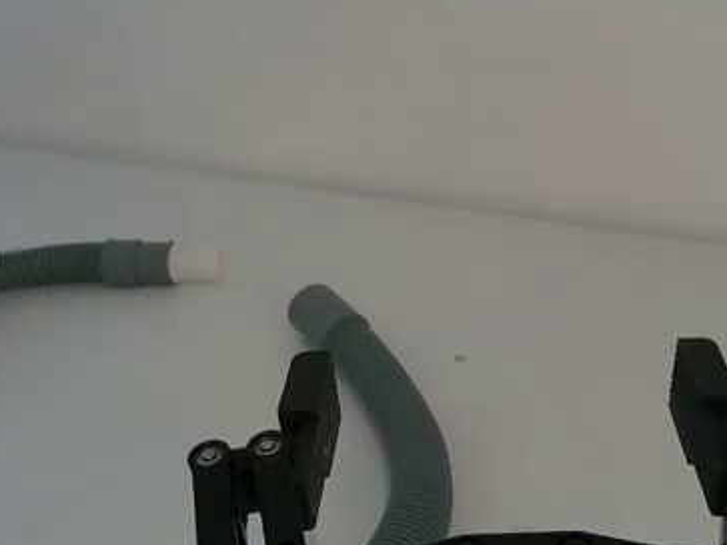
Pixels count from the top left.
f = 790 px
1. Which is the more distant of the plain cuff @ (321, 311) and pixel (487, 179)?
pixel (487, 179)
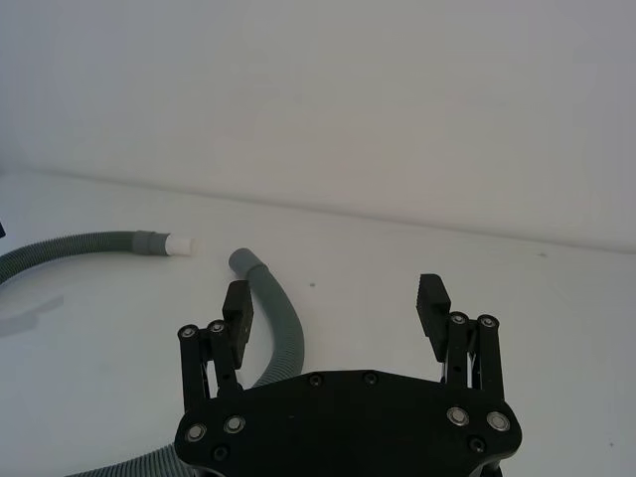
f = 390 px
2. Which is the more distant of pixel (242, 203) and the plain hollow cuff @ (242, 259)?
pixel (242, 203)
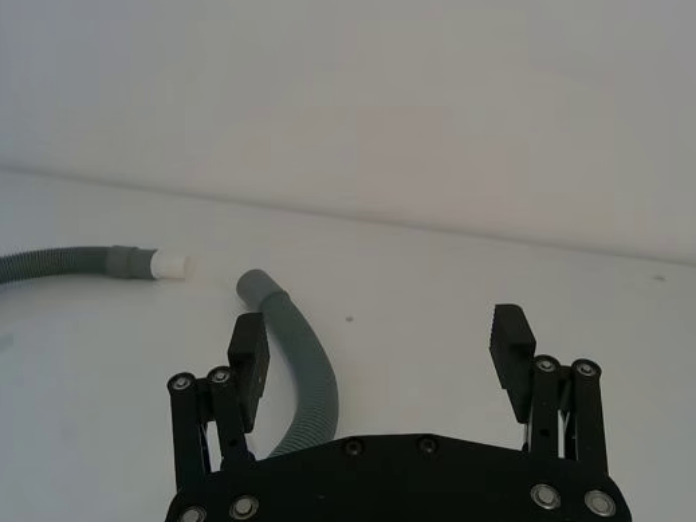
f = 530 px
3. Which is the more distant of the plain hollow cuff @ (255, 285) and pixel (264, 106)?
pixel (264, 106)
